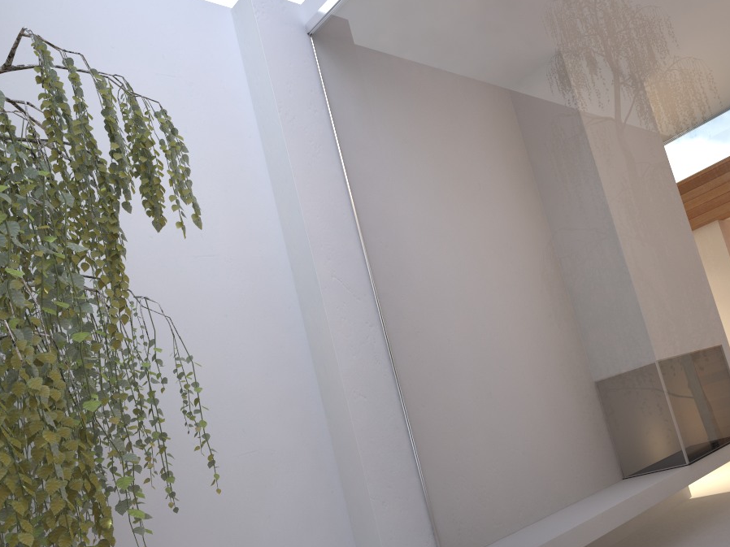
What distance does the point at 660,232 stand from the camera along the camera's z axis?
221cm

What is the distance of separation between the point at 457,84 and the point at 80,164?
164cm

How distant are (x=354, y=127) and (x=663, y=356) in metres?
2.01

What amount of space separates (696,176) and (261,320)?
2.00 metres

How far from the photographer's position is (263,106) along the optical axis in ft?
11.9

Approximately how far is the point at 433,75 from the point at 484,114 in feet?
1.23

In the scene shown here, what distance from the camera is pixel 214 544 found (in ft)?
9.25

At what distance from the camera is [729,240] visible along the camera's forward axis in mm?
2005

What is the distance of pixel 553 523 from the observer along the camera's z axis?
2.58m

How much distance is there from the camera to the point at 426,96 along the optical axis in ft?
10.3

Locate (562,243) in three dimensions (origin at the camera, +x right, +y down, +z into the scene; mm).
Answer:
(739, -121, 2546)

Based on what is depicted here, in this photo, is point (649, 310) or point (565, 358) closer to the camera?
point (649, 310)

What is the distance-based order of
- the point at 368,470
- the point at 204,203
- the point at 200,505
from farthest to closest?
the point at 204,203
the point at 368,470
the point at 200,505

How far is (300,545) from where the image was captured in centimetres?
299

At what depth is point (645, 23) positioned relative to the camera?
226 cm

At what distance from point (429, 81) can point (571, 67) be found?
2.57ft

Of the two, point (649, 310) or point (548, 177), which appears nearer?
point (649, 310)

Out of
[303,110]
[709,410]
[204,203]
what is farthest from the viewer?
[303,110]

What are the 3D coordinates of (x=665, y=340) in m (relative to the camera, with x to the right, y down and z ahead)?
(1.02, 0.23, 2.19)

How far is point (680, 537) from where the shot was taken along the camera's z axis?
214cm

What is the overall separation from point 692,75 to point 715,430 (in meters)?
1.19

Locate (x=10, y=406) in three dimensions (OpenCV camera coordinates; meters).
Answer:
(-0.52, 0.21, 1.22)

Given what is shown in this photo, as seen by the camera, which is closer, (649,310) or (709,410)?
(709,410)
